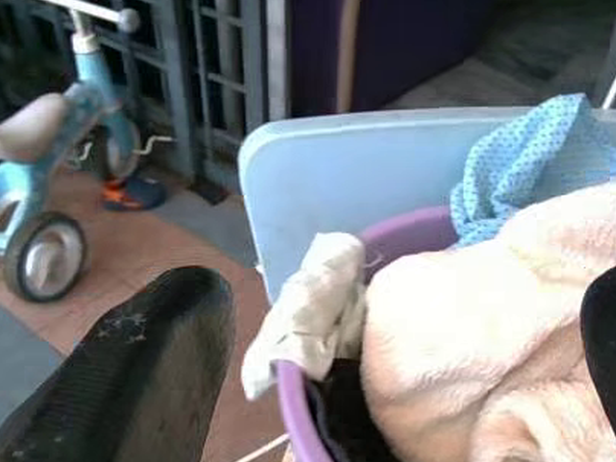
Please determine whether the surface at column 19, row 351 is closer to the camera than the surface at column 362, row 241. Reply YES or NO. NO.
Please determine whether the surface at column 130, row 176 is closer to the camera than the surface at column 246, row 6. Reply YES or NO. NO.
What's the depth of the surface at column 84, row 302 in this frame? 1176 millimeters.
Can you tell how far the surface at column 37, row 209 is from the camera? 1200 millimeters.
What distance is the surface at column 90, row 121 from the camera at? 1308 millimeters.
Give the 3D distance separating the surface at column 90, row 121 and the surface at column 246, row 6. 400 millimeters.
